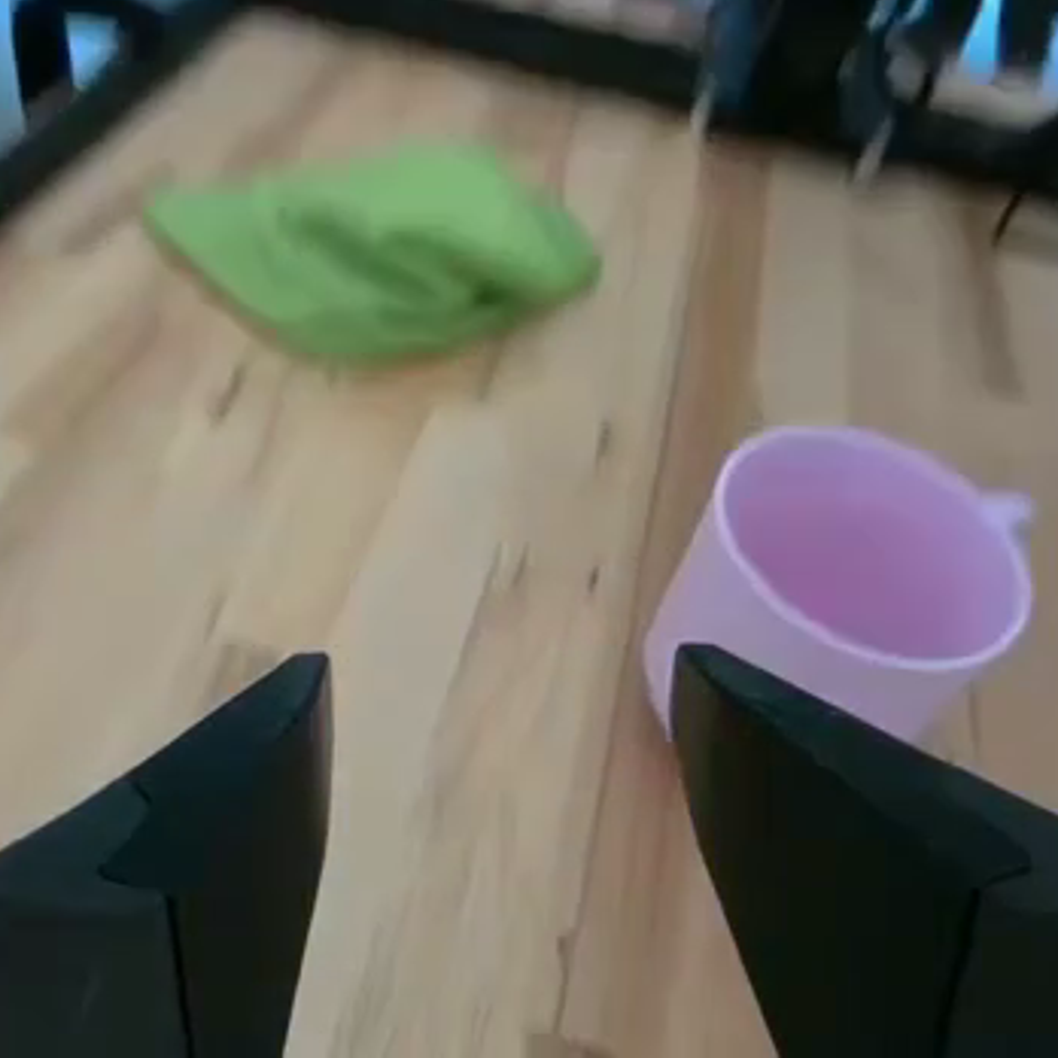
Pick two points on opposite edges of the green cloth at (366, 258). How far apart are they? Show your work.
True size ≈ 17.1 cm
Opposite edges: (216, 288), (571, 219)
Apparent size = √((571 - 216)² + (288 - 219)²) = 362 px
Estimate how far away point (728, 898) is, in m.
0.093
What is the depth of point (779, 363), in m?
0.466
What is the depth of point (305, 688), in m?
0.094
